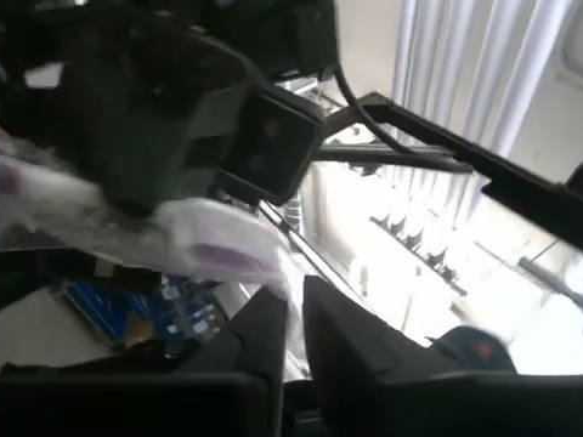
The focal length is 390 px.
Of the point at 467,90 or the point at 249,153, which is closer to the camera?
the point at 249,153

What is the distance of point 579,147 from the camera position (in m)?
1.895

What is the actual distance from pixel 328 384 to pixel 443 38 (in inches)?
73.98

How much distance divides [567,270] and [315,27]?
6.338 ft

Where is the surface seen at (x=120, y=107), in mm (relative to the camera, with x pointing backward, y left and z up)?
(-113, 51, 33)

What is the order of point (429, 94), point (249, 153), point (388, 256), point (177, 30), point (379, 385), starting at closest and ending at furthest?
1. point (379, 385)
2. point (177, 30)
3. point (249, 153)
4. point (429, 94)
5. point (388, 256)

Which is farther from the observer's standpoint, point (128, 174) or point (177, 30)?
point (177, 30)

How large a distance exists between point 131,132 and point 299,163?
9.7cm

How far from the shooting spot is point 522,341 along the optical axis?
2.270 meters

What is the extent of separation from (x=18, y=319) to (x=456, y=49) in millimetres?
3704

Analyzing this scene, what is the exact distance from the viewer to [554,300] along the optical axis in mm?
1823

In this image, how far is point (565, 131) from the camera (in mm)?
1913

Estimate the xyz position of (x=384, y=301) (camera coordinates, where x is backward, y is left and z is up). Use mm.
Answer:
(-3308, -759, -688)

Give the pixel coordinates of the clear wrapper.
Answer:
[277, 278]

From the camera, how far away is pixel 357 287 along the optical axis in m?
3.536

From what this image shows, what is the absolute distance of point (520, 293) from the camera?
7.721 feet

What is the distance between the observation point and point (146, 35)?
12.5 cm

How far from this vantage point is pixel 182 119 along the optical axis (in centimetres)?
12.1

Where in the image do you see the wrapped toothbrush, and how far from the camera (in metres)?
[199, 237], 0.098 metres
